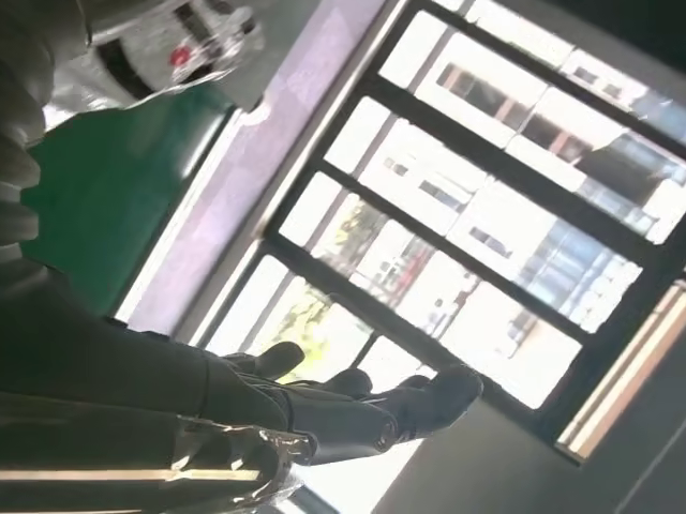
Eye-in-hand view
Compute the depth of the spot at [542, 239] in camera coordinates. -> 246.2 cm
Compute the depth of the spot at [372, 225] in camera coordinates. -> 260.9 cm
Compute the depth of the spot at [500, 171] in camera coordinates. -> 251.2 cm
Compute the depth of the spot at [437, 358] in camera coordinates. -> 253.4 cm
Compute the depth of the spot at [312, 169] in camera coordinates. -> 265.3 cm
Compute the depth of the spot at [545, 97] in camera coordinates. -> 247.5 cm
